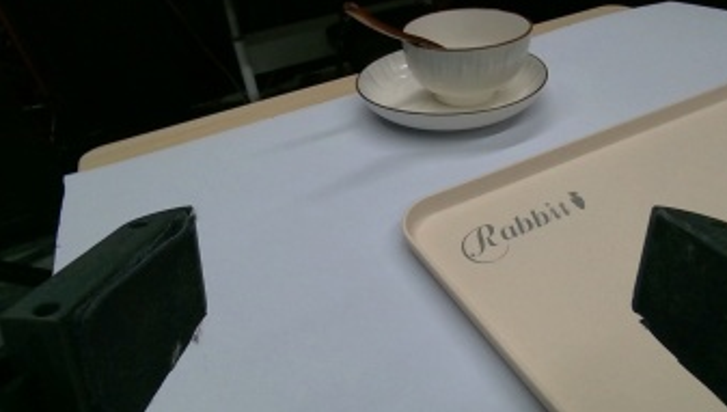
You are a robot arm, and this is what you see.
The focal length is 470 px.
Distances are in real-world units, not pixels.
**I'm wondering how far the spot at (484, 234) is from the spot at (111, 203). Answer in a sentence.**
They're about 30.0 cm apart.

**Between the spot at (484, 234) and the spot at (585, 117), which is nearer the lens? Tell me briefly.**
Should be the spot at (484, 234).

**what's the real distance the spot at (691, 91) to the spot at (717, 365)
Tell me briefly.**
Close to 45.9 cm.

